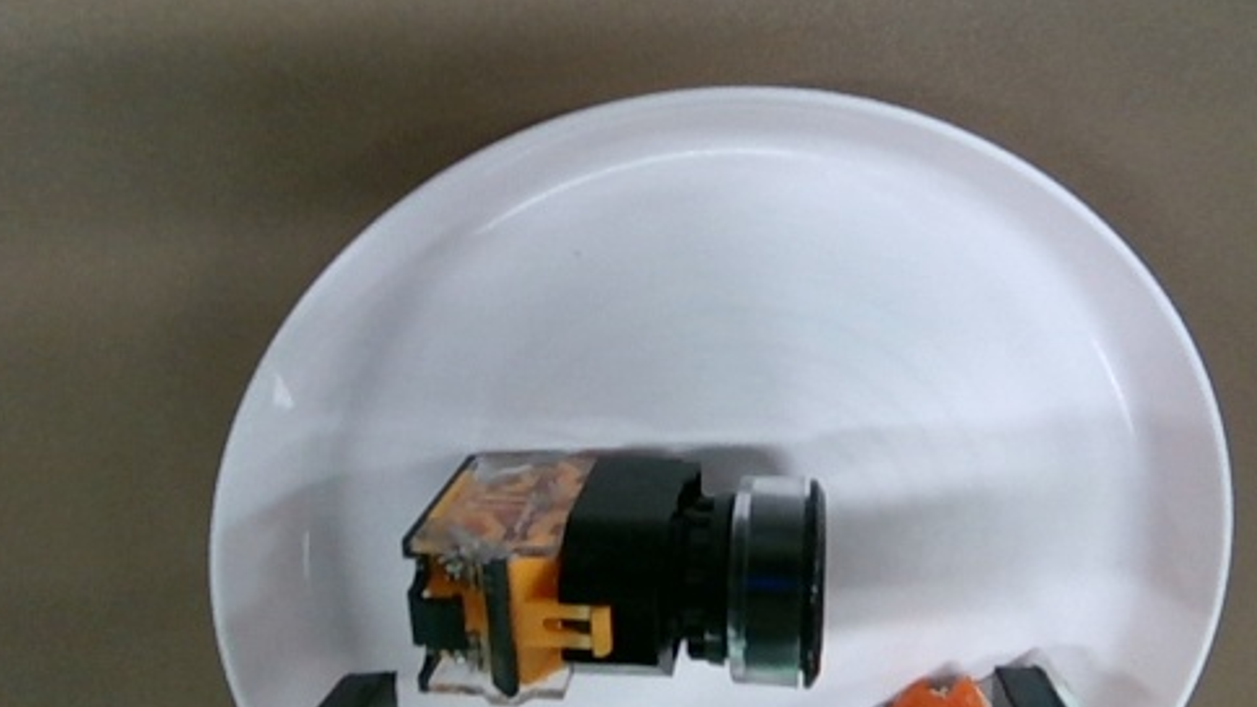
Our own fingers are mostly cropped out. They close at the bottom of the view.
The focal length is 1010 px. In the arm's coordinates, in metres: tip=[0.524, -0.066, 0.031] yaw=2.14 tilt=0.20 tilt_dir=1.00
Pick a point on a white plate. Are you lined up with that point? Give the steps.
White plate: at (770, 279)
Going straight down, the gripper lands at: (694, 671)
Gap right in the image ≈ 0.016 m
Gap up in the image ≈ 0.060 m
Image right, in the arm's axes = (cos(yaw), sin(yaw)) = (cos(2.14), sin(2.14)) = (-0.539, 0.842)
Image up, in the arm's axes = (-sin(yaw), cos(yaw)) = (-0.842, -0.539)
Move = gap right × image right + gap up × image up = 0.016 × (-0.539, 0.842) + 0.060 × (-0.842, -0.539) = (-0.059, -0.019) m
New position = tip + move = (0.524, -0.066) + (-0.059, -0.019) = (0.465, -0.085) m
Distance to move = √((-0.059)² + (-0.019)²) = 0.062 m
Lined up (within 0.02 m)? 0.062 ≥ 0.02, so no
